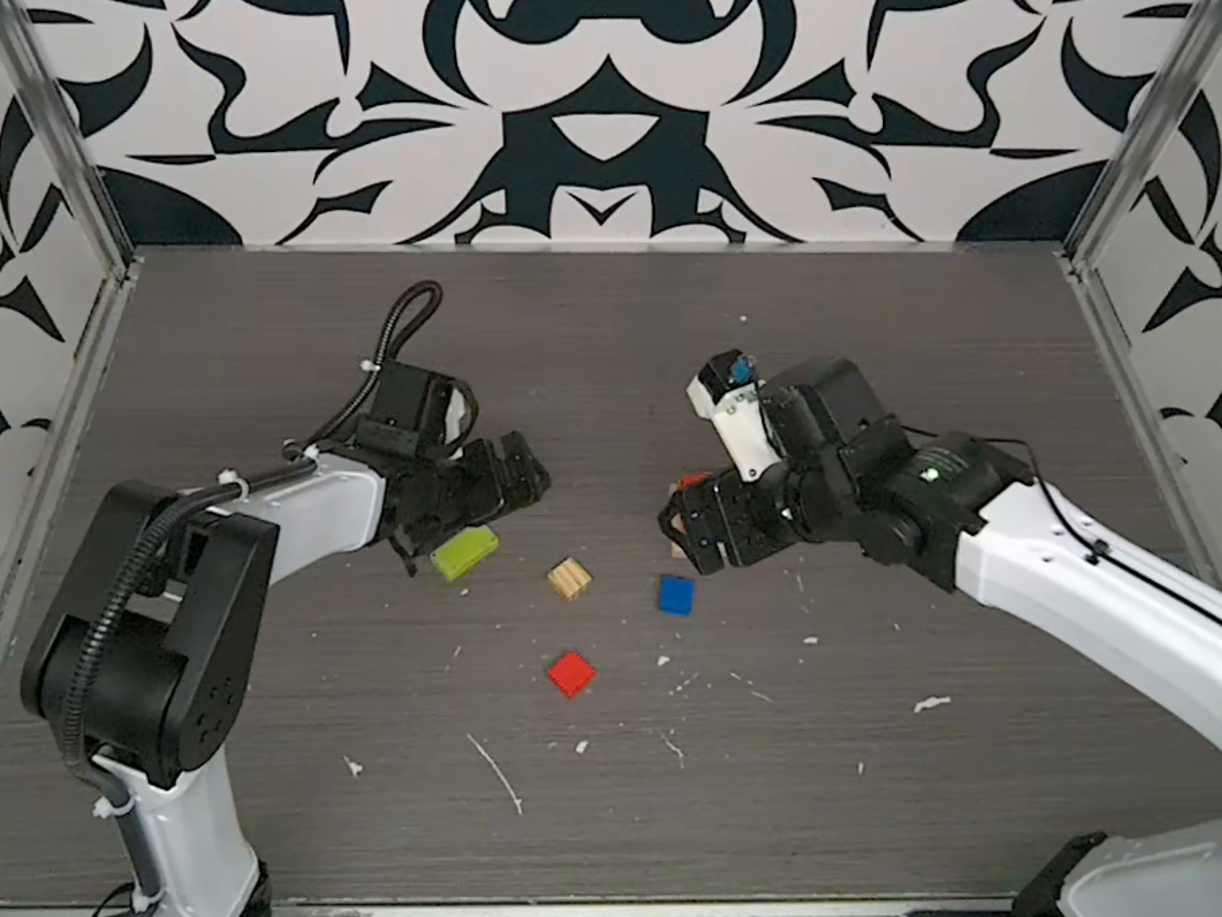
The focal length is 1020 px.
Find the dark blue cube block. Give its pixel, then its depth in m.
(681, 595), 0.949 m
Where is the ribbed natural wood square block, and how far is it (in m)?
(568, 576), 0.949 m
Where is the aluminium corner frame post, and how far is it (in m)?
(84, 166), 1.167 m
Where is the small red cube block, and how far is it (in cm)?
(571, 673), 89.6 cm
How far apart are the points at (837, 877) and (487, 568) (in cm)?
38.9
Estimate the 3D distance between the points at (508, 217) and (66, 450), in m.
0.56
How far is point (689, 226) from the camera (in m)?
1.26
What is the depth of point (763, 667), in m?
0.91
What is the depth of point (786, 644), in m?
0.92
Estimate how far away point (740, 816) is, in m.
0.83
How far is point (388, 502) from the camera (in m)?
0.71
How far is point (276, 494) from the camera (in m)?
0.60
